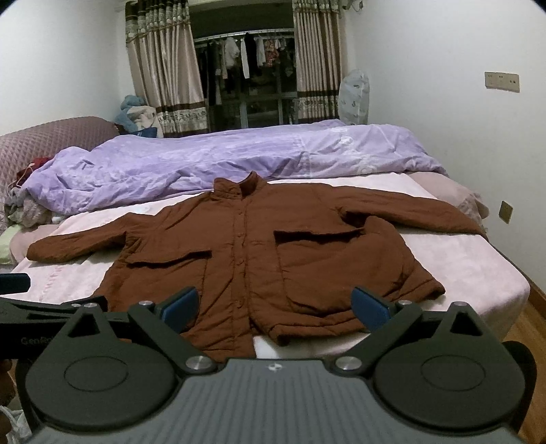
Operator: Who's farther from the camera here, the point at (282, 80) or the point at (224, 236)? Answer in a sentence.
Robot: That would be the point at (282, 80).
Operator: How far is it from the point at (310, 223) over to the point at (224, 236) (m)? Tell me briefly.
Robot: Somewhere around 0.18 m.
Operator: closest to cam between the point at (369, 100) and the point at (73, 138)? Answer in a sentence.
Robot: The closer one is the point at (73, 138).
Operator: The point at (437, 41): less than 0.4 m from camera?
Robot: no
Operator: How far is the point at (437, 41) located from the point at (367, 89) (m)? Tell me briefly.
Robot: roughly 1.28 m
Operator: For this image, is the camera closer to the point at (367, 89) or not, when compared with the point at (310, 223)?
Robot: no
